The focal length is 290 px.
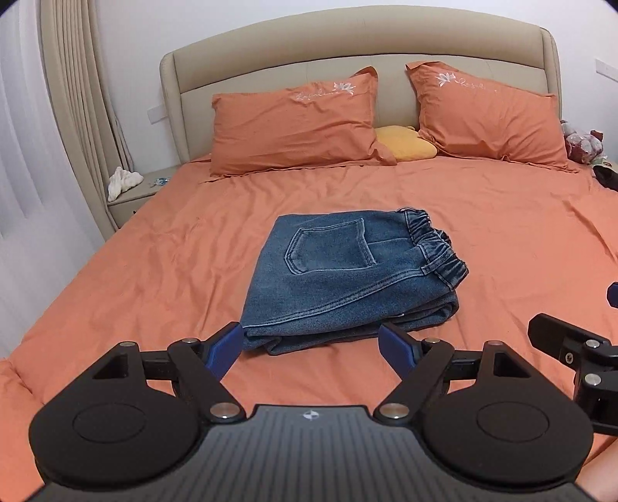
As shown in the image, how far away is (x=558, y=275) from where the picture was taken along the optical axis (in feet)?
1.25

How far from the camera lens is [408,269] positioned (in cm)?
33.2

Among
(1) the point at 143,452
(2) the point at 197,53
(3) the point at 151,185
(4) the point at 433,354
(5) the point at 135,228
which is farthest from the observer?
(3) the point at 151,185

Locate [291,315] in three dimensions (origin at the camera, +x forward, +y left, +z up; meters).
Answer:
(0.332, 0.025, -0.068)

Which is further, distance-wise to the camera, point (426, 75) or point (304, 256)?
point (426, 75)

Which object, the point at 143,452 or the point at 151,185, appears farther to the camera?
the point at 151,185

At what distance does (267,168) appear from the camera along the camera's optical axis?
0.99 metres

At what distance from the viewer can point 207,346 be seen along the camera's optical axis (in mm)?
102

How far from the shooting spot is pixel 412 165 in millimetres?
851

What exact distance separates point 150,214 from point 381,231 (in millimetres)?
762

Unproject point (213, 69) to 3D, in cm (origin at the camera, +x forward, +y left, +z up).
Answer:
(105.6, 45.2, 84.9)

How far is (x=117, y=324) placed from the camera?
1.319 ft

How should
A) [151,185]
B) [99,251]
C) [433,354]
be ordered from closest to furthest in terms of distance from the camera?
1. [433,354]
2. [99,251]
3. [151,185]

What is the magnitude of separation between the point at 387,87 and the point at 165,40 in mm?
1138

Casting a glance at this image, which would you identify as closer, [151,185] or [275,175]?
[275,175]

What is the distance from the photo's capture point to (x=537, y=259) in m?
0.42

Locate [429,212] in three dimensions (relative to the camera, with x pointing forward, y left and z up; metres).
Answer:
(0.605, -0.259, 0.098)

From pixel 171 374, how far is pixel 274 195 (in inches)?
29.71

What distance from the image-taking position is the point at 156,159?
148.4 cm

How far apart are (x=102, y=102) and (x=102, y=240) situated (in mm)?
839

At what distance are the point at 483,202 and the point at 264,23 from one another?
108.6cm

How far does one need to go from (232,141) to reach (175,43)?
2.499ft

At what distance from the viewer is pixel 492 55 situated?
32.10 inches
